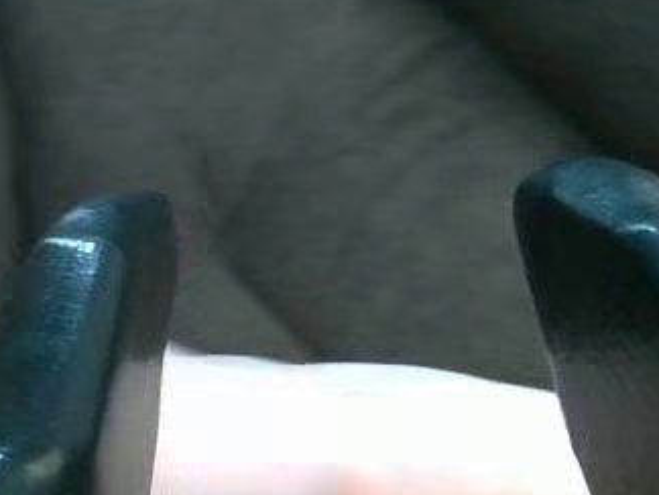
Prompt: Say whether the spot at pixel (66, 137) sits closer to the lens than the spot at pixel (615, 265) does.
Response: Nope

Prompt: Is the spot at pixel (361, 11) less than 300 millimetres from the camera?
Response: Nope

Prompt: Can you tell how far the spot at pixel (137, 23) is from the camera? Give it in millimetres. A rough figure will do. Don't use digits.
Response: Four hundred fifty-five millimetres

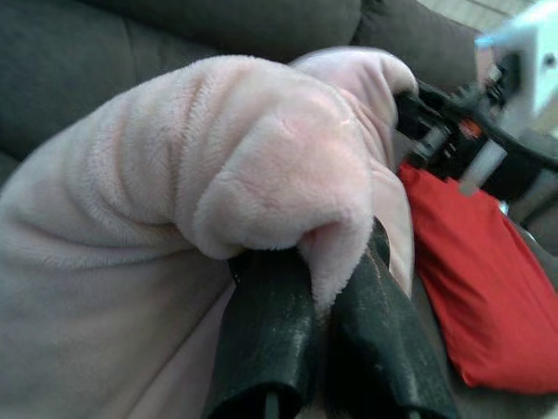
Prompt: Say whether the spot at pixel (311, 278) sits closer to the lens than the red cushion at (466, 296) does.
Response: Yep

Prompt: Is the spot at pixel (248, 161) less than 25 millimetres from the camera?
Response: Nope

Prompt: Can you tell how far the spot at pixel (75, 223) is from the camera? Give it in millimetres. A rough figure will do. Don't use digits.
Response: Eighty-eight millimetres

